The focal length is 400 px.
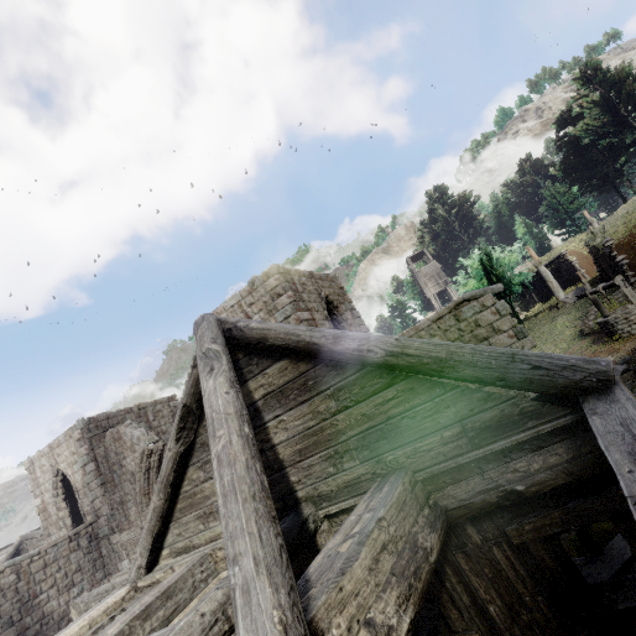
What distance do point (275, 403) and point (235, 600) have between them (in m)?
3.39

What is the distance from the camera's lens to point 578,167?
125 feet

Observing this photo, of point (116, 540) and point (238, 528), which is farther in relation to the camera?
point (116, 540)

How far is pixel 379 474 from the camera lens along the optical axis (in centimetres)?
531

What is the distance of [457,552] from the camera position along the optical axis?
16.8 feet

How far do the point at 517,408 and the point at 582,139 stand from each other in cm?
4021

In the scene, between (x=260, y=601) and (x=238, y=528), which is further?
(x=238, y=528)

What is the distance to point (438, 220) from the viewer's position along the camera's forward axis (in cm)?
5283

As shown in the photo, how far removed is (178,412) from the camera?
6.73 metres

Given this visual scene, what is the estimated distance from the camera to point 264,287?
1507cm

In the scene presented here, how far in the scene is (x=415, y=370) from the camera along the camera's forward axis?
16.0ft

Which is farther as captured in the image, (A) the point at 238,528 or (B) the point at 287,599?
(A) the point at 238,528

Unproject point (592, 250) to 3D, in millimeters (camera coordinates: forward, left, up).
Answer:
(25581, -17597, 4386)

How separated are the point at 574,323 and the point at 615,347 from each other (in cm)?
681

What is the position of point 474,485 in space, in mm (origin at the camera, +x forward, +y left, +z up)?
(4778, -1819, -1946)

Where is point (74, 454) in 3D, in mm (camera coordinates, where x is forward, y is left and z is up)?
(19827, 12075, -6732)

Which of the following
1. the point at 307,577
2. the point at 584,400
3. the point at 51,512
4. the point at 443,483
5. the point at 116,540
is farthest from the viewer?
the point at 51,512

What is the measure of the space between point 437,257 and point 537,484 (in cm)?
6233

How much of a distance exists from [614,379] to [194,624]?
15.2 ft

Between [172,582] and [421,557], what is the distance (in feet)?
13.5

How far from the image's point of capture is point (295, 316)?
14.5 metres

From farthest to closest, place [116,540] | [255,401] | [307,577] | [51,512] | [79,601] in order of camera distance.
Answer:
[51,512] > [116,540] > [79,601] > [255,401] > [307,577]

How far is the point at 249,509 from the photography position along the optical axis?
3.17m
